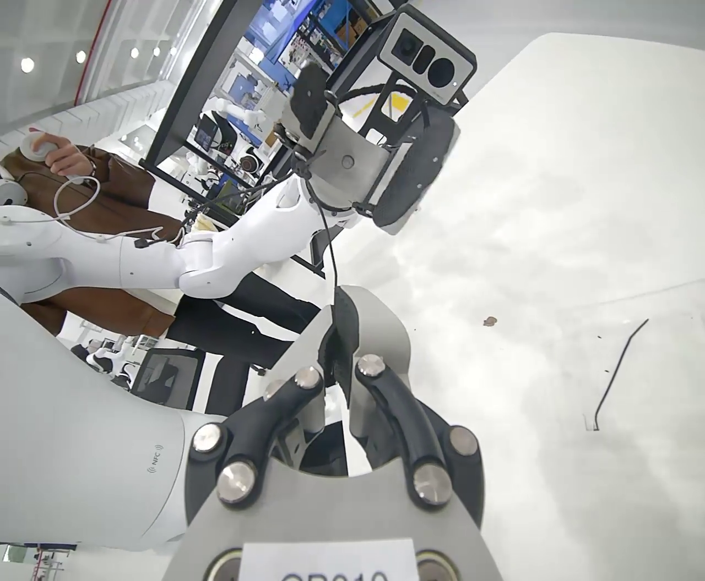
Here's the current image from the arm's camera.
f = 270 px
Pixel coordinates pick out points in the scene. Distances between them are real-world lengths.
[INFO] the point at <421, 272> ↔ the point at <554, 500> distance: 28.2 centimetres.
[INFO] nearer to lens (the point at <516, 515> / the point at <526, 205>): The point at <516, 515>.
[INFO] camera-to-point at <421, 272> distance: 39.5 centimetres.
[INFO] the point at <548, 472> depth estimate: 19.7 centimetres.
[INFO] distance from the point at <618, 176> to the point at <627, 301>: 13.6 centimetres.
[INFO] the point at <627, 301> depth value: 20.3 centimetres.
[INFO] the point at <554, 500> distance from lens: 18.6 centimetres.
